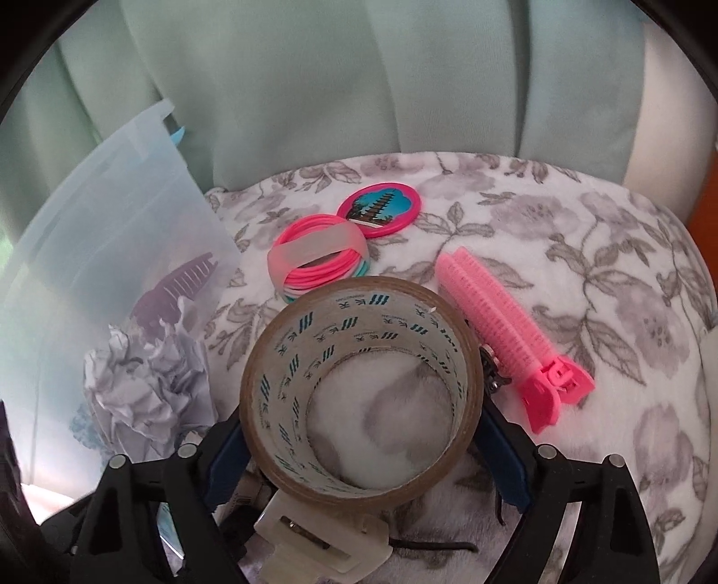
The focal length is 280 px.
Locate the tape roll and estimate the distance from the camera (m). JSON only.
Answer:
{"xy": [359, 387], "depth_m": 0.141}

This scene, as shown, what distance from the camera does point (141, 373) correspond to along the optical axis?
100 millimetres

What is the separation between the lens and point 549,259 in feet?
0.484

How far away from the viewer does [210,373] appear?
0.175 m

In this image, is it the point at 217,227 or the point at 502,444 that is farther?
the point at 217,227

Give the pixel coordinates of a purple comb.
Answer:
(180, 292)

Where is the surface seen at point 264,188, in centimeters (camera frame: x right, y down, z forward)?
(-12.7, -16.4, 31.2)

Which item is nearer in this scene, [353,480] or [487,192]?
[353,480]

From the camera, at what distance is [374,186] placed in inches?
9.22

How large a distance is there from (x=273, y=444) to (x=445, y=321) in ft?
0.248

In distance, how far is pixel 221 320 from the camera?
0.202 m

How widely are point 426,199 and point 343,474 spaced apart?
0.674 feet

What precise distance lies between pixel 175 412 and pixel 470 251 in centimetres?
19.5

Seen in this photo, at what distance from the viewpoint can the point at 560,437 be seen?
0.314ft

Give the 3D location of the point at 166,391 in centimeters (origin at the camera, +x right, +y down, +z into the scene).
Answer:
(-9.6, 3.7, 10.6)

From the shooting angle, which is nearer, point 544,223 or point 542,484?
point 542,484

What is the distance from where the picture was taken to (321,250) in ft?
0.560

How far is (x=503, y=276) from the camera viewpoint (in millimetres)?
151

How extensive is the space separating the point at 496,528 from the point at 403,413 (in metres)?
0.074
